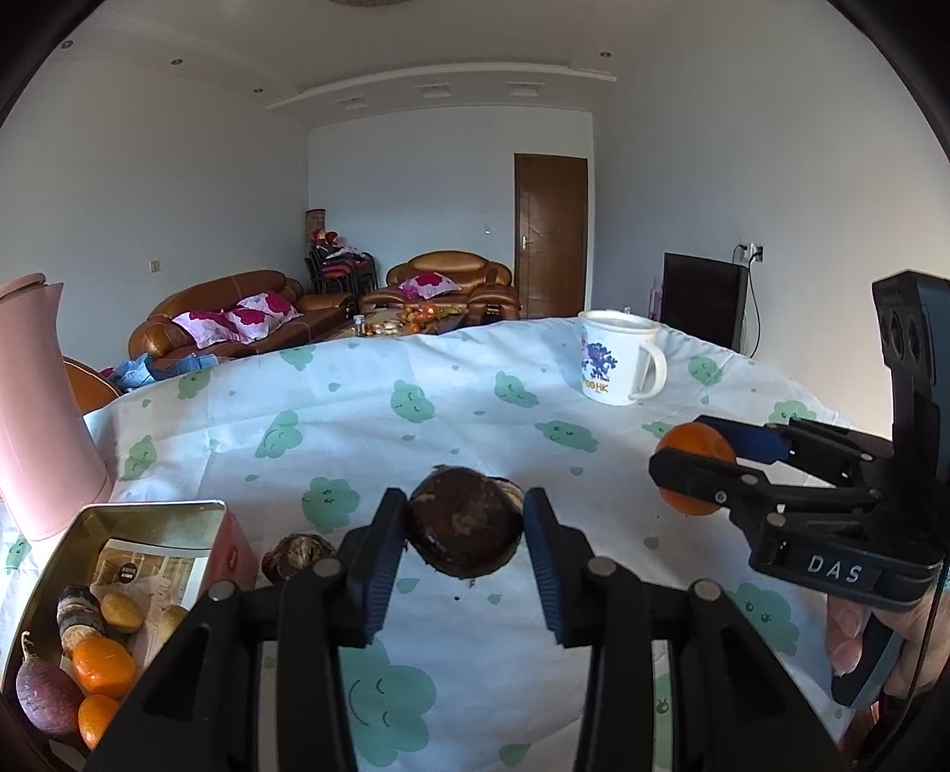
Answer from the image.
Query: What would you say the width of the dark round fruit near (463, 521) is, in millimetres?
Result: 38
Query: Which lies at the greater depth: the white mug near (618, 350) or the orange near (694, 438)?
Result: white mug
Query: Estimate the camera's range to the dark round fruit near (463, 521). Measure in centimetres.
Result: 10.8
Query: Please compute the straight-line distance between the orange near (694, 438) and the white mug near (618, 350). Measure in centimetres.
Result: 24.3
